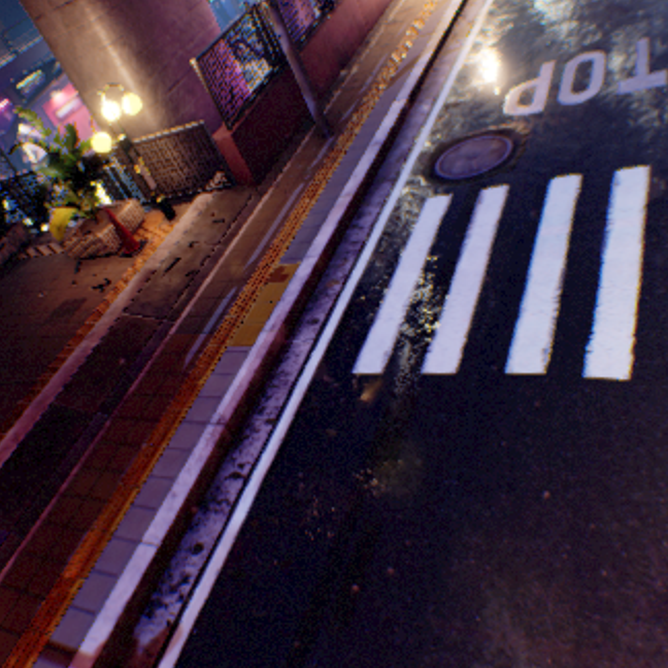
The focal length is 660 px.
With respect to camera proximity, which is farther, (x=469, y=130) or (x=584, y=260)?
(x=469, y=130)

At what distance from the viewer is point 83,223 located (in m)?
11.0

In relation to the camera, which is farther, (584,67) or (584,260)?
(584,67)

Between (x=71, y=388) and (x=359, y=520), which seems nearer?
(x=359, y=520)

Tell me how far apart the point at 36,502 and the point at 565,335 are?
18.4ft

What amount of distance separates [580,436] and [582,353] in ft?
2.96

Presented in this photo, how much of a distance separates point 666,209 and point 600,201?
695 mm

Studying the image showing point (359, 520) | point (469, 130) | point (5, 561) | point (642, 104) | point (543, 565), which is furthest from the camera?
point (469, 130)

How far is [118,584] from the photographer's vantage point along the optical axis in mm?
5677

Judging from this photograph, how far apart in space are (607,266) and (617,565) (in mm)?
3119

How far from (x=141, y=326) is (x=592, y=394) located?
557cm

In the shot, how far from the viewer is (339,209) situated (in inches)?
361

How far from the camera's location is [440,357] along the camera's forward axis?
6.60m

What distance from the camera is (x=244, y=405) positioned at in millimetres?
6988

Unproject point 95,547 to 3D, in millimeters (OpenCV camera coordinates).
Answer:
(-2264, 2000, 6095)

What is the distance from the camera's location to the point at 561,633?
172 inches

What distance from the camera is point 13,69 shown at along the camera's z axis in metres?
31.7

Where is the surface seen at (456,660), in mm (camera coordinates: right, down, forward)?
(772, 2119, 4477)

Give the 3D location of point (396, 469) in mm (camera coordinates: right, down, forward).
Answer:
(509, 1148, 5791)

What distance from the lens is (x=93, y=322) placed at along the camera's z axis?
9.06 m

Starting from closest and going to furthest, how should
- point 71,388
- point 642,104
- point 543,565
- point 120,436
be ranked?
point 543,565
point 120,436
point 71,388
point 642,104

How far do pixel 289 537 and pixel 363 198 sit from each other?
5379 millimetres

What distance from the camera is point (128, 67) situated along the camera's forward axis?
10.5 meters
